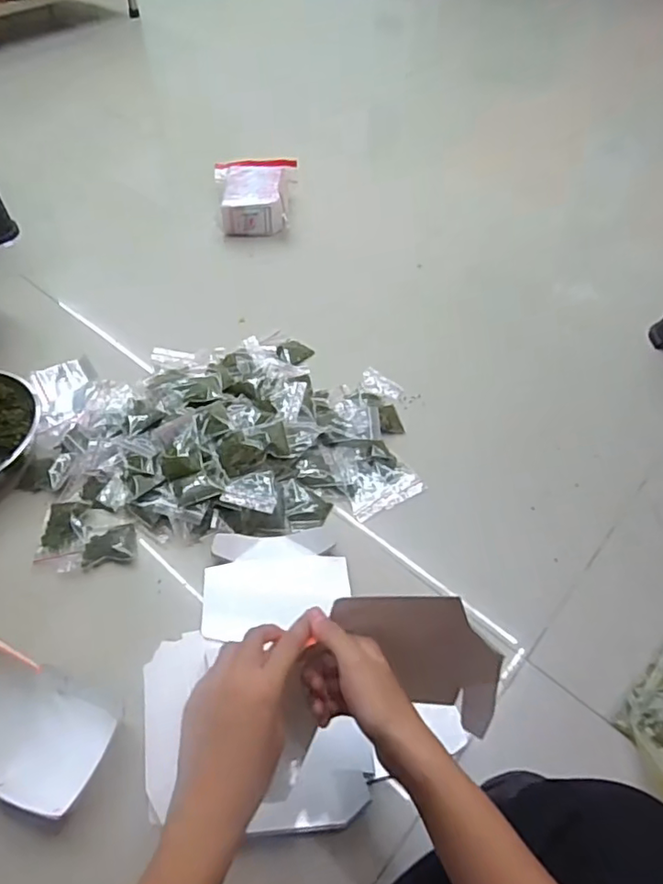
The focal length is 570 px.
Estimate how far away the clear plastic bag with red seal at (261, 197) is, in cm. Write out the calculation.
Edges: (214, 169), (297, 169)
Actual size ≈ 18.5 cm
Size in the image = 297 − 214 = 83 px
Distance from the camera = focal length × actual size / size in the image = 570 × 18.5 / 83 = 127.0 cm
